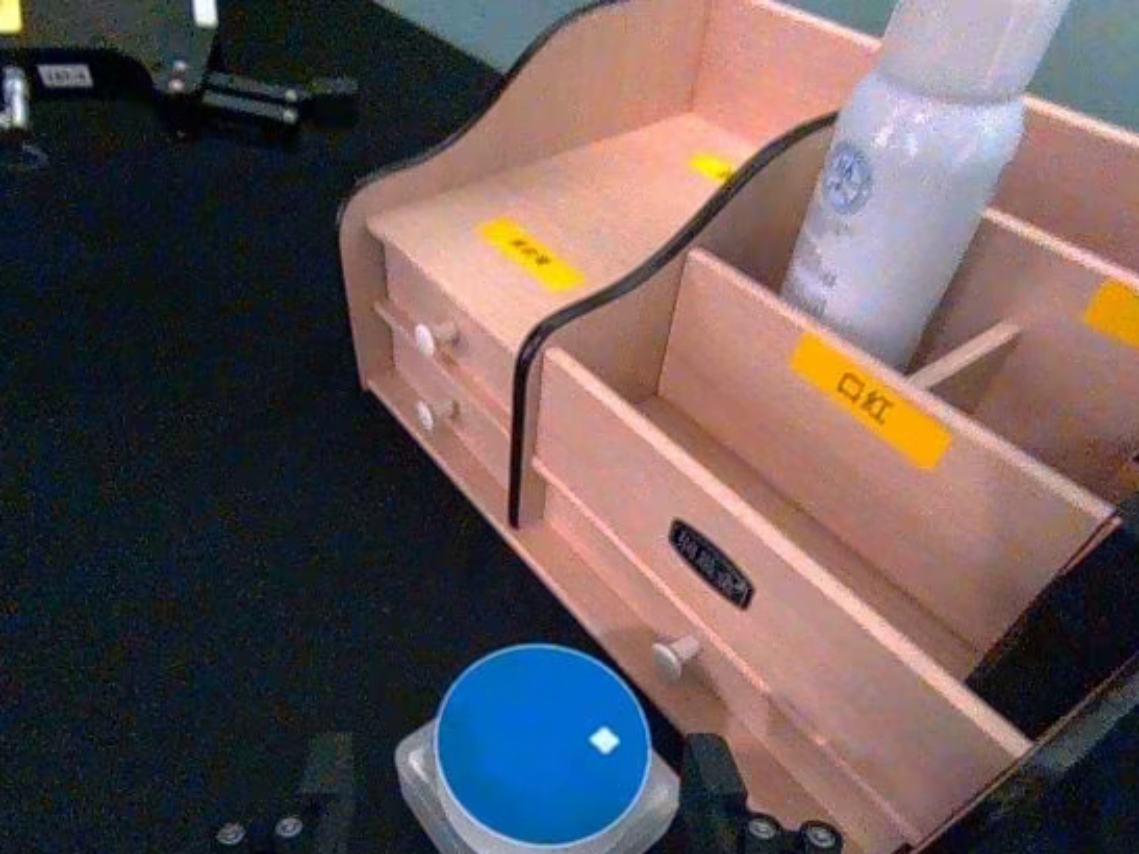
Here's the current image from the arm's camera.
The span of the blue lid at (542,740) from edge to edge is 0.052 m.
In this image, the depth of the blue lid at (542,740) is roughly 0.202 m.
